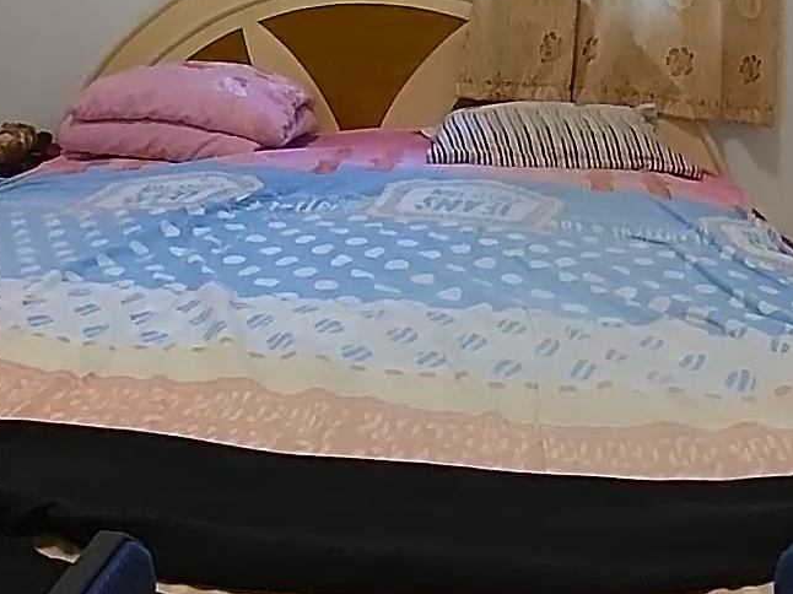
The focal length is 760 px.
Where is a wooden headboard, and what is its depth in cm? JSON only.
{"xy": [361, 21], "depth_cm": 187.8}
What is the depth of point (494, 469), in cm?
50.6
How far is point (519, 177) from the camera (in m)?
1.505
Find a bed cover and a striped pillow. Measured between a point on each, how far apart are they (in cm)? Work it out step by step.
Bed cover: pixel (346, 298), depth ≈ 82.1 cm
Striped pillow: pixel (511, 131), depth ≈ 166.3 cm
Difference in the image plane ≈ 46.9 cm
Depth difference = 166.3 − 82.1 = 84.2 cm
Distance = √(difference in the image plane² + depth difference²) = √(46.9² + 84.2²) = 96.4 cm
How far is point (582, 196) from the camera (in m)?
1.366
